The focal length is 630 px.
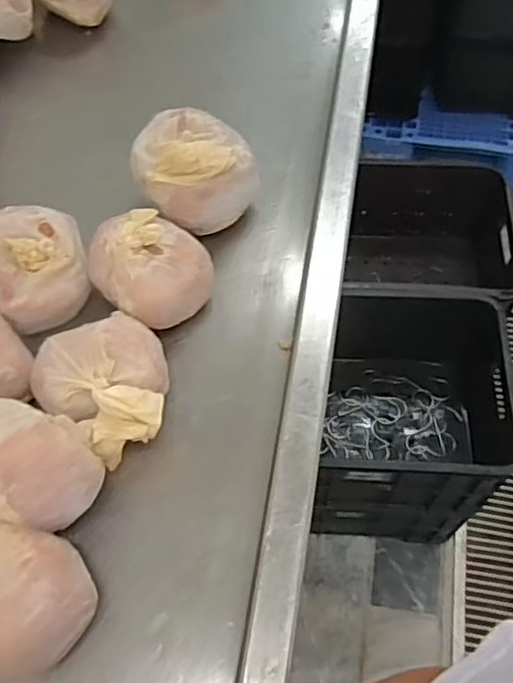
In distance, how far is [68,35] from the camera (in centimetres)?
94.5

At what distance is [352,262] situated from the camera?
1.582m

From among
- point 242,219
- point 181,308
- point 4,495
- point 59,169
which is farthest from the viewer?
point 59,169

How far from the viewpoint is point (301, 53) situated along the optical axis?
35.48 inches

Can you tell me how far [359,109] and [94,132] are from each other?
35.8cm

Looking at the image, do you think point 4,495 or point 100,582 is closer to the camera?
point 4,495

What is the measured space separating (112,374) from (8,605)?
201mm

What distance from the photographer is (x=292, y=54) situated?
904mm

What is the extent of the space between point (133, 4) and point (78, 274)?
556mm

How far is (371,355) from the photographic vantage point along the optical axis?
1.360 metres

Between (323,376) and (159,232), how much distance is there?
0.215m

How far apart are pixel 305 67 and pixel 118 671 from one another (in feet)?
2.524

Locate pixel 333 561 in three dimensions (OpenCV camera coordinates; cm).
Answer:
(17.2, 49.2, 139.6)

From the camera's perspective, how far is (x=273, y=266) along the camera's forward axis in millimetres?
717

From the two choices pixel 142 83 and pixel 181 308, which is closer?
pixel 181 308

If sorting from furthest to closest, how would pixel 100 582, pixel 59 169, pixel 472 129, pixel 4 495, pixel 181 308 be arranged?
pixel 472 129, pixel 59 169, pixel 181 308, pixel 100 582, pixel 4 495

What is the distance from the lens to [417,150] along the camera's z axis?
1.972 m

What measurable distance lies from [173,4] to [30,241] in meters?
0.553

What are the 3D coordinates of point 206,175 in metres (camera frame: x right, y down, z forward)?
(-0.051, -0.170, 0.659)

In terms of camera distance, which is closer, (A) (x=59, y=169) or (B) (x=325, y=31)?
(A) (x=59, y=169)

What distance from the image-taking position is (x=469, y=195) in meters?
1.438

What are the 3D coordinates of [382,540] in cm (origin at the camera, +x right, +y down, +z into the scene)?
(29.2, 46.3, 144.9)

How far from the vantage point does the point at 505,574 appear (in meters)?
1.410
